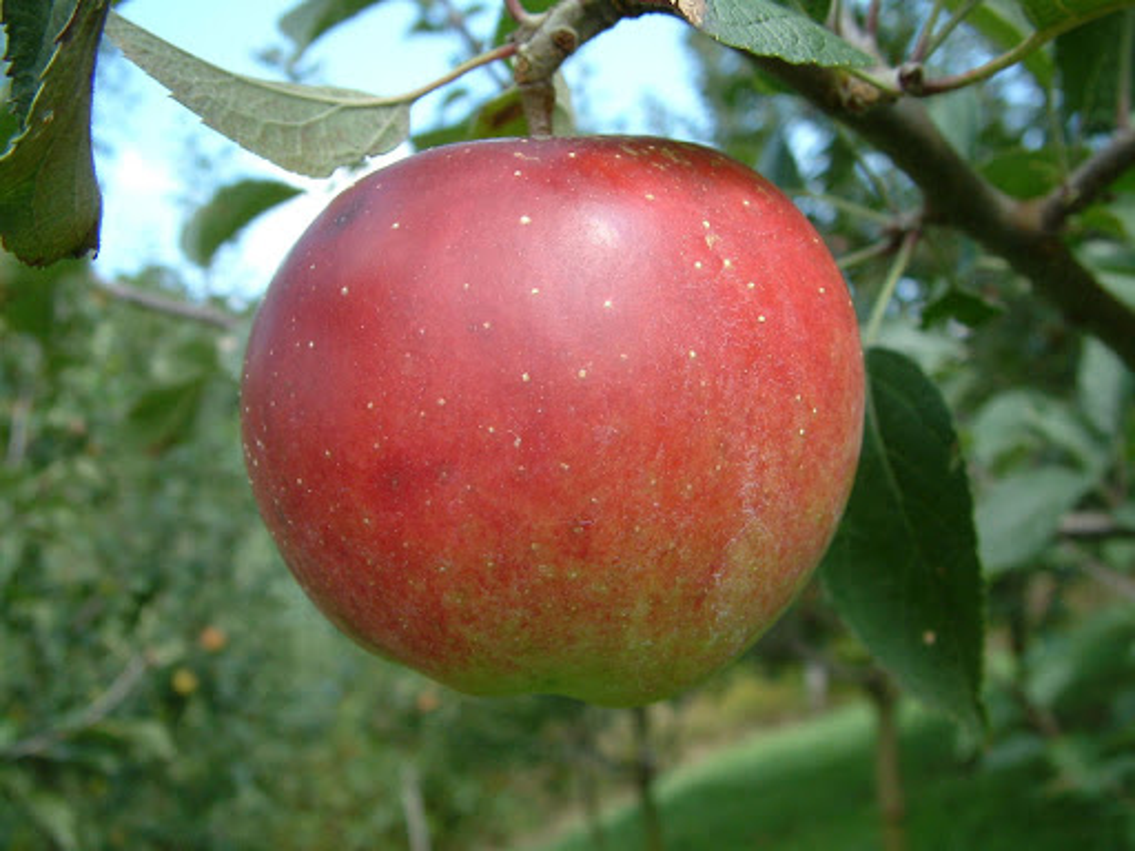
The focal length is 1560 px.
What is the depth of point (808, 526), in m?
0.197
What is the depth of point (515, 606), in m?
0.187
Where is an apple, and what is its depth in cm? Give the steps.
Location: (557, 413)
Edge pixels: (247, 435), (863, 391)
Span in pixels = sqrt((863 - 247)**2 + (435 - 391)**2) = 618 px
Actual span ~ 7.4 cm
Depth = focal length * actual span / span in pixels = 1560 * 7.4 / 618 = 18.7 cm
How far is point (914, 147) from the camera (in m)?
0.225
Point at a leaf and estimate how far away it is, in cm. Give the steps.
Location: (912, 544)
Edge pixels: (890, 353), (929, 703)
Span in pixels = sqrt((929 - 890)**2 + (703 - 353)**2) = 352 px
Actual span ~ 5.3 cm
Depth = focal length * actual span / span in pixels = 1560 * 5.3 / 352 = 23.5 cm
